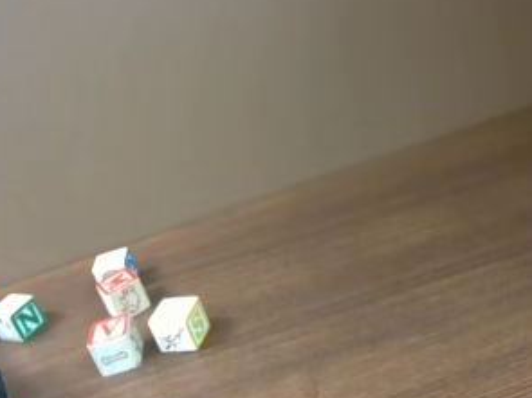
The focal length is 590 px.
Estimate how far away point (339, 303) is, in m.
0.44
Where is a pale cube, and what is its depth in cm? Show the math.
Pixel: (177, 323)
Edge pixels: (150, 326), (208, 321)
Apparent size = √((208 − 150)² + (326 − 321)²) = 58 px
Physical size ≈ 4.2 cm
Depth = focal length × physical size / apparent size = 590 × 4.2 / 58 = 42.7 cm
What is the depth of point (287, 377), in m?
0.38
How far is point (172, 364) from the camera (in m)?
0.43
